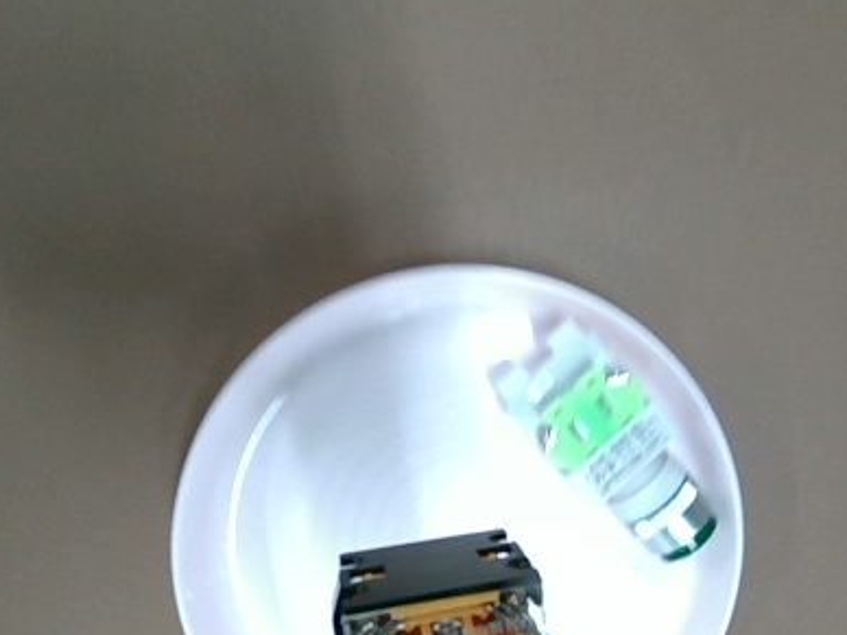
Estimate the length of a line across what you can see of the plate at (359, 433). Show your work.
True span ~ 18.1 cm
Opposite edges: (176, 502), (741, 516)
Span in the image = sqrt((741 - 176)**2 + (516 - 502)**2) = 565 px
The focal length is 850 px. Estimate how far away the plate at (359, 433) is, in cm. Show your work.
Distance = focal length * true span / span in the image = 850 * 18.1 / 565 = 27.2 cm
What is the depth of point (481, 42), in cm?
26.8
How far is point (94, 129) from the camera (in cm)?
25.8
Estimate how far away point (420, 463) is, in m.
0.280
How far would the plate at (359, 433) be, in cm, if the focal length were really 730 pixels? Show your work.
Distance = focal length * true span / span in the image = 730 * 18.1 / 565 = 23.4 cm
